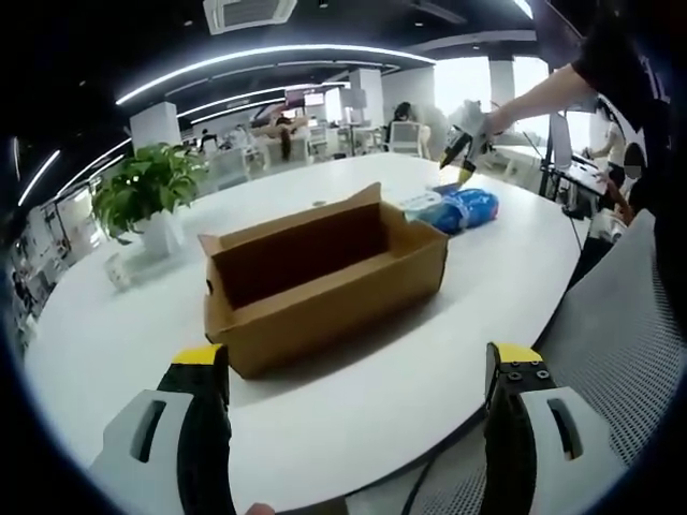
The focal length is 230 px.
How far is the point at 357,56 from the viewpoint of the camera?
415.5 centimetres

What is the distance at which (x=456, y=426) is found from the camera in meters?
0.149

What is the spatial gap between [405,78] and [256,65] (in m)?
4.044

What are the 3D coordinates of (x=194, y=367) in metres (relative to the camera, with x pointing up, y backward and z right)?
(-0.052, -0.071, -0.069)

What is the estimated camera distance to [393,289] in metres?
0.248

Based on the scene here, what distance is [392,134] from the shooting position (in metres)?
2.766

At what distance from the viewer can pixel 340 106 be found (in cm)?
350.3

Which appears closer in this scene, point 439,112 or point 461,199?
point 461,199

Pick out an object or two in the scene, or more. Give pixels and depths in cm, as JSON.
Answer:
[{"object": "round white table", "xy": [354, 397], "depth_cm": 19.4}]

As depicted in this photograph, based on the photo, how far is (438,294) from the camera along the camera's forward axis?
30.5cm

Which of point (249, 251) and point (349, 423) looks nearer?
point (349, 423)

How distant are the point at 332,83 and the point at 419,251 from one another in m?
7.097

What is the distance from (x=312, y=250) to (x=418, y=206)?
20.7 cm

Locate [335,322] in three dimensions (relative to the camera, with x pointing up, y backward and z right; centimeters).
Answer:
(-7.7, -22.9, -1.7)

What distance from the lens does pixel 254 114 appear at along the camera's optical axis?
510.3cm

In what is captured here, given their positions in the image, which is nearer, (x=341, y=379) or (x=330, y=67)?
(x=341, y=379)

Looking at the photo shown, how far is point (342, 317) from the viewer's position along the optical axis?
0.754 feet

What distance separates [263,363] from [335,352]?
0.084 m
